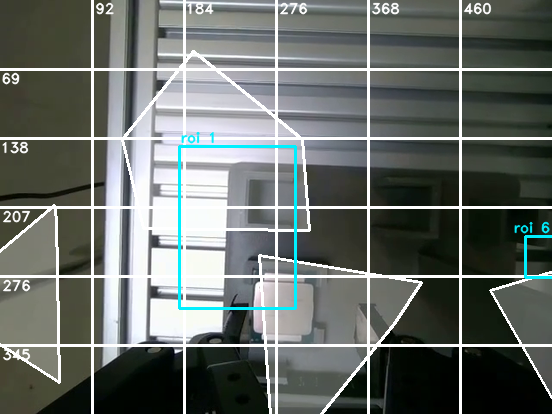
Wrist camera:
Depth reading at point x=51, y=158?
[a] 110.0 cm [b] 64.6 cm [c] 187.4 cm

[a] 110.0 cm

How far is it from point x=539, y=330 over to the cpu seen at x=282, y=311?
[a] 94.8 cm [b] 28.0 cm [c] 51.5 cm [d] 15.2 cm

[d] 15.2 cm

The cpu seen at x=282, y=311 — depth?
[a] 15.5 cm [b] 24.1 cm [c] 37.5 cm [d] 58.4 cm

[b] 24.1 cm

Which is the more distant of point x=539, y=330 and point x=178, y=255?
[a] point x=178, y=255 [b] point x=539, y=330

[a] point x=178, y=255

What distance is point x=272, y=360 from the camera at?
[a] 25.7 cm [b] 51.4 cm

[a] 25.7 cm

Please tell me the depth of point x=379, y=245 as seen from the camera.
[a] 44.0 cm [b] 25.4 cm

[b] 25.4 cm

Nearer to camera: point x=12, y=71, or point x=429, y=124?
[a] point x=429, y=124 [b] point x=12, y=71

[a] point x=429, y=124

